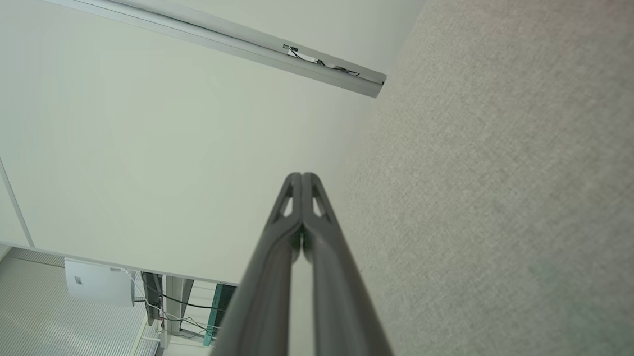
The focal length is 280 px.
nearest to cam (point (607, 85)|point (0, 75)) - point (607, 85)
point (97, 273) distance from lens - 117.6 centimeters
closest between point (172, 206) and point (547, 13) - point (547, 13)
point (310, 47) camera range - 62.2 centimeters
